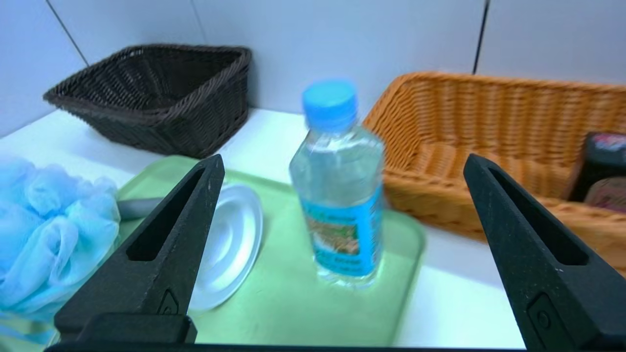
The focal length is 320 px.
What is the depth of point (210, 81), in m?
0.43
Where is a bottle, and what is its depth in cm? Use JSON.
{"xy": [338, 190], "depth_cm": 19.7}
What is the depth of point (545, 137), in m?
0.34
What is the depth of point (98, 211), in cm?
29.4
